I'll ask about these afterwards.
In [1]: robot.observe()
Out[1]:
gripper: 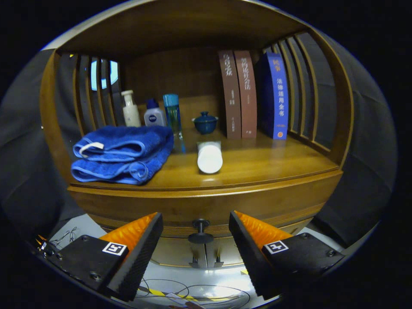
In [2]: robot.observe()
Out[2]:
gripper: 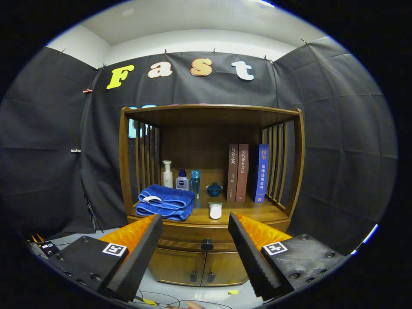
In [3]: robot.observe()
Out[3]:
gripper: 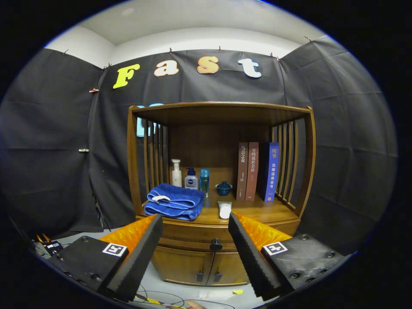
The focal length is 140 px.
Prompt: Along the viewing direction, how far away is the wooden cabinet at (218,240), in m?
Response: 0.334 metres.

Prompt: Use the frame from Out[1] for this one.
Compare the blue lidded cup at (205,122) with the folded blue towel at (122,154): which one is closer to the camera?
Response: The folded blue towel.

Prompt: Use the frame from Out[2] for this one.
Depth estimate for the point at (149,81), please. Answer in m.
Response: 1.051 metres.

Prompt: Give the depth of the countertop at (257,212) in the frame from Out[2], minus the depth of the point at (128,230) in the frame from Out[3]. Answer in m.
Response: 0.341 metres.

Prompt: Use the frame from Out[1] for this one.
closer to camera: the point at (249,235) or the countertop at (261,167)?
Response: The point at (249,235).

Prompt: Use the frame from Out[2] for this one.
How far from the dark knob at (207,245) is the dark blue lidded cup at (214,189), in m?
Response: 0.303 metres.

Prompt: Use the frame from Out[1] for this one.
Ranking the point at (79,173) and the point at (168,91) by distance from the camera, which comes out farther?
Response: The point at (168,91).

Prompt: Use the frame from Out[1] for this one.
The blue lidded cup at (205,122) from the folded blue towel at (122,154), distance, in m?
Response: 0.237 metres.

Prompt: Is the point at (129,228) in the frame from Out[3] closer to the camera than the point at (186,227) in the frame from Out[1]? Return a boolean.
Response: True

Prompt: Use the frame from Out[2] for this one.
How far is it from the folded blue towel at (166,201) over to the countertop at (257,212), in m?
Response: 0.314 metres.

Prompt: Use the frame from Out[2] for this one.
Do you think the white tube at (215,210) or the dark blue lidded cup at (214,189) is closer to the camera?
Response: The white tube.

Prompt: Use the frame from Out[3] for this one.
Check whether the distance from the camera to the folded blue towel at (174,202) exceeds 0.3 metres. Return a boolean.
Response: True

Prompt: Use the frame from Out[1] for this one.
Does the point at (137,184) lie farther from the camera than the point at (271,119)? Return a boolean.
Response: False

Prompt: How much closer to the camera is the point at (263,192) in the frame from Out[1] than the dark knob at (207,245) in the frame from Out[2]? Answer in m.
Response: 0.152 metres.

